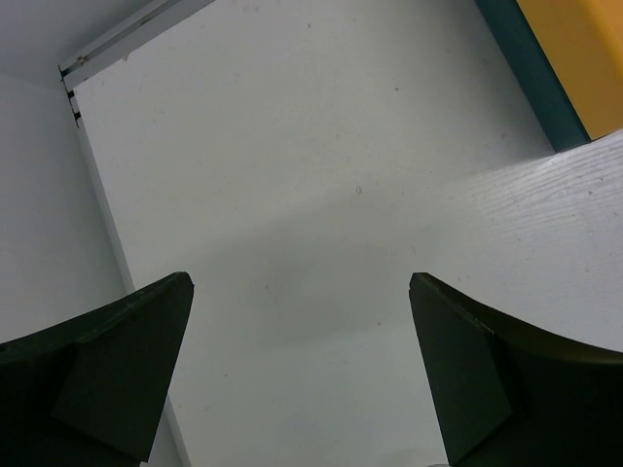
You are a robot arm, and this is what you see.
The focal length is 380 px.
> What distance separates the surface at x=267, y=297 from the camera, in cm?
It's about 40.7 cm away.
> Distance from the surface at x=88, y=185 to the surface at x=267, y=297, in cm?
Estimated: 35.1 cm.
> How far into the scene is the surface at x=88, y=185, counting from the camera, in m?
About 0.557 m.
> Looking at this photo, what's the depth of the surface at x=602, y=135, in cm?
Depth: 21.2 cm.
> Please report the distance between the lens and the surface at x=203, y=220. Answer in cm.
Its depth is about 42.5 cm.
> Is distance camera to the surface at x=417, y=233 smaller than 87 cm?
Yes.
